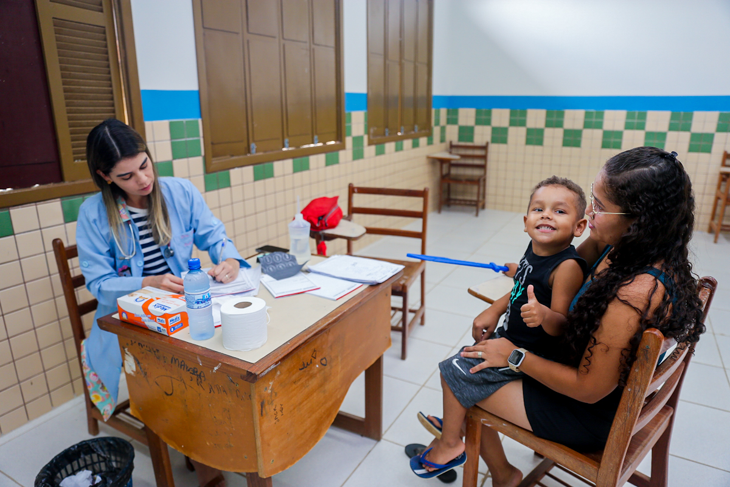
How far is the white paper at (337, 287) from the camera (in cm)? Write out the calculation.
Endpoints: (306, 274), (360, 286)
True size ≈ 19.7 cm
Size in pixels = √((360 − 306)² + (286 − 274)²) = 55 px
Focal length ≈ 470 px
Depth = focal length × true size ÷ size in pixels = 470 × 19.7 ÷ 55 = 168.3 cm
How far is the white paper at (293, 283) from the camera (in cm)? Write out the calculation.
Endpoints: (266, 288), (318, 285)
True size ≈ 18.3 cm
Size in pixels = √((318 − 266)² + (288 − 285)²) = 52 px
Depth = focal length × true size ÷ size in pixels = 470 × 18.3 ÷ 52 = 165.4 cm
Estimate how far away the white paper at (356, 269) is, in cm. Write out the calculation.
Endpoints: (308, 267), (404, 267)
True size ≈ 37.1 cm
Size in pixels = 404 − 308 = 96 px
Depth = focal length × true size ÷ size in pixels = 470 × 37.1 ÷ 96 = 181.6 cm
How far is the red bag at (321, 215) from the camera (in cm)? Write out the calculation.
Endpoints: (301, 213), (342, 213)
True size ≈ 23.2 cm
Size in pixels = 342 − 301 = 41 px
Depth = focal length × true size ÷ size in pixels = 470 × 23.2 ÷ 41 = 266.0 cm
